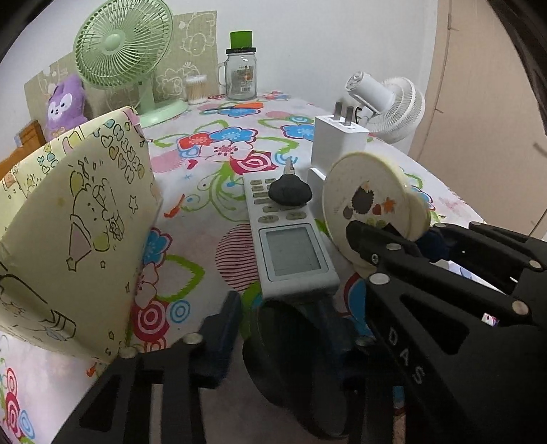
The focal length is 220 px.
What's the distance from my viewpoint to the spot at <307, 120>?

0.358 m

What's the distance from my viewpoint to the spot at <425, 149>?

0.967 m

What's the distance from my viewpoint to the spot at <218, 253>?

0.148 m

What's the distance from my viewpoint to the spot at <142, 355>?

0.063 m

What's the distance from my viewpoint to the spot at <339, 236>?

0.147 m

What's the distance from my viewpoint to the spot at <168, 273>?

0.134 m

